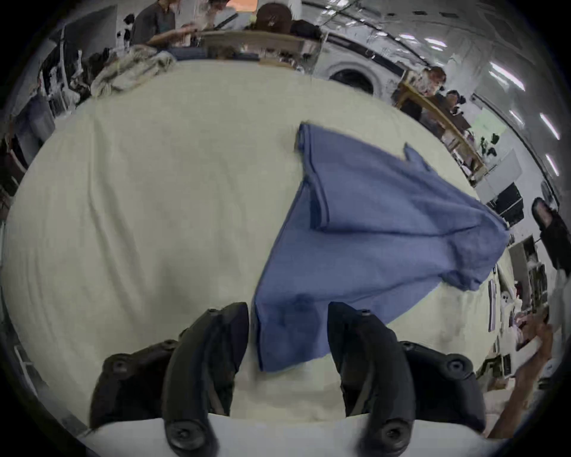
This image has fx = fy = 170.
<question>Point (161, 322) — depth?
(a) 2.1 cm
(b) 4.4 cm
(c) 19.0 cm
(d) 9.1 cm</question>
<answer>(d) 9.1 cm</answer>
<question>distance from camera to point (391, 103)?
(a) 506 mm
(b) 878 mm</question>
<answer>(b) 878 mm</answer>
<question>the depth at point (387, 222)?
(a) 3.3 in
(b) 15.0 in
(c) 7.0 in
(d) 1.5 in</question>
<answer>(c) 7.0 in</answer>
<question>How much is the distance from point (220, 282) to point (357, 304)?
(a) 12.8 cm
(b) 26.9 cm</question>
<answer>(a) 12.8 cm</answer>
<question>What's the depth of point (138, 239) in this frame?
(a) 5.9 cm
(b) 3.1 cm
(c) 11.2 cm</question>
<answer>(c) 11.2 cm</answer>
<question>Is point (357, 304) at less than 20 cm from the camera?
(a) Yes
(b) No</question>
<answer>(a) Yes</answer>
